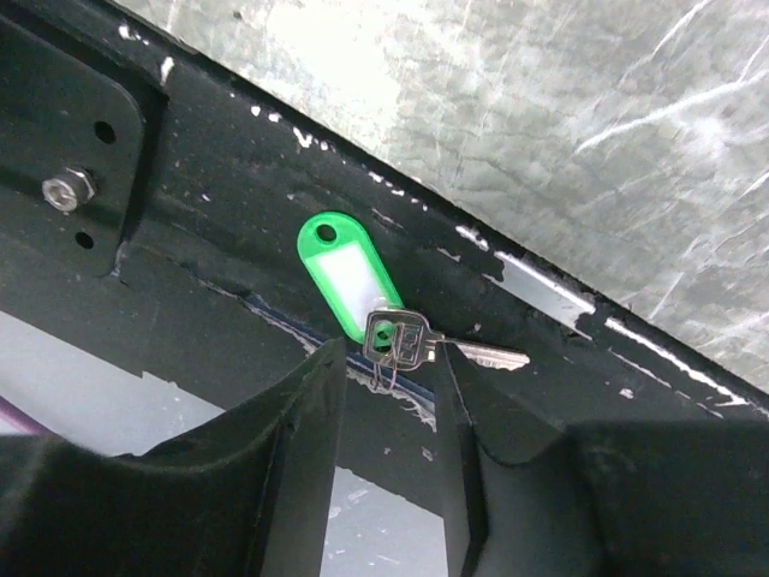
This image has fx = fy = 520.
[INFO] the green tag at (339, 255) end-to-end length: 3 cm
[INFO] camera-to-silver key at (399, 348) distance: 16 cm
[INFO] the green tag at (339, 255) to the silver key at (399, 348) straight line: 3 cm
